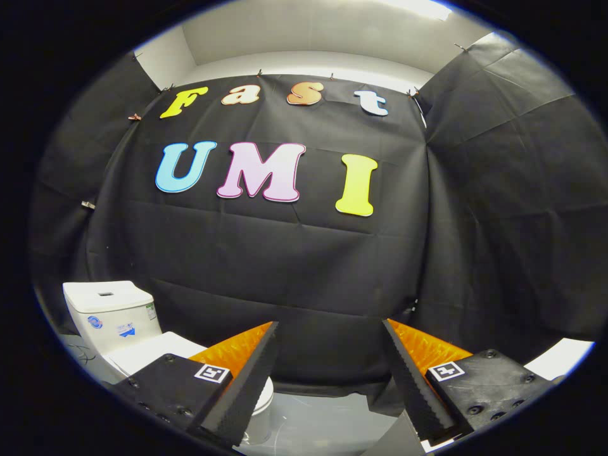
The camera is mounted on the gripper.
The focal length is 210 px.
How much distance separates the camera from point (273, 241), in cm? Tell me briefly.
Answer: Point (273, 241) appears at a camera distance of 82 cm.
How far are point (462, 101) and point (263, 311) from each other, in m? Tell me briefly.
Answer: The 3D distance between point (462, 101) and point (263, 311) comes to 1.39 m.
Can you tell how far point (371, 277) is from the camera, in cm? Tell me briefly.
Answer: Looking through the camera, point (371, 277) is about 82 cm away.
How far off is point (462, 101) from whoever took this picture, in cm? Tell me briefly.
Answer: Seen from the camera, point (462, 101) lies at a depth of 56 cm.
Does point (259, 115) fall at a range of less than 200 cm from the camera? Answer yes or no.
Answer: yes
